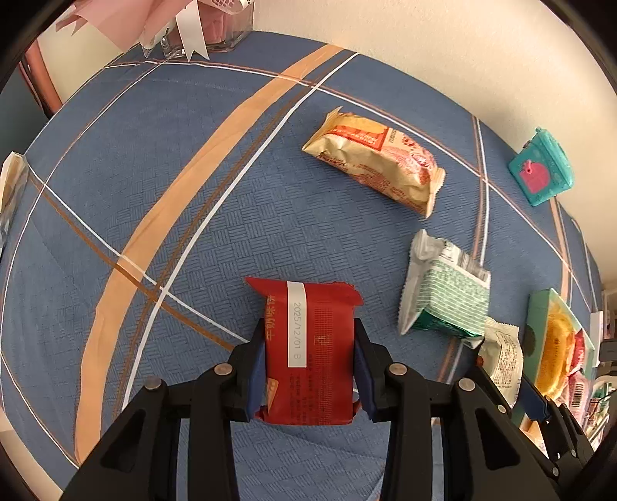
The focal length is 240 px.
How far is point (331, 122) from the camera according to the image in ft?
0.455

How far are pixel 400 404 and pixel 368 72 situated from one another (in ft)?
1.061

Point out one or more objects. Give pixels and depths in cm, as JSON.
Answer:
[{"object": "blue plaid cloth", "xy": [173, 192], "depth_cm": 14.1}, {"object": "red snack packet", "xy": [308, 354], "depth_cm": 9.9}]

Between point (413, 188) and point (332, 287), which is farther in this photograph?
point (413, 188)

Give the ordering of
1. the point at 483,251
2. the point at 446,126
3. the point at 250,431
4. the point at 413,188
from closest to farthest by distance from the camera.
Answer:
the point at 250,431, the point at 413,188, the point at 483,251, the point at 446,126

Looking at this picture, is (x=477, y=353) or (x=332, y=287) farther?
(x=477, y=353)

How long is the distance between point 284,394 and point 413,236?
0.429ft

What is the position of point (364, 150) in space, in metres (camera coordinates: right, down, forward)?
(0.034, -0.069, 0.129)

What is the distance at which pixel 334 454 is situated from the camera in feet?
0.366

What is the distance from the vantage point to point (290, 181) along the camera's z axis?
15.4cm

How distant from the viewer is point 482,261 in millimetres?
160

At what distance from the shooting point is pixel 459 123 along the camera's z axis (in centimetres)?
21.3

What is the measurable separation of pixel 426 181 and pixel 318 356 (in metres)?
0.122

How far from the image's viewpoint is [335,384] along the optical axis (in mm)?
97

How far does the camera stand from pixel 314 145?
0.434ft

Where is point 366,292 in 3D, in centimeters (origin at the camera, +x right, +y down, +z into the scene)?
(3.6, 1.7, 14.1)

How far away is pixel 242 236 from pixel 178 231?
4.3cm

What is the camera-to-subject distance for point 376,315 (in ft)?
0.455
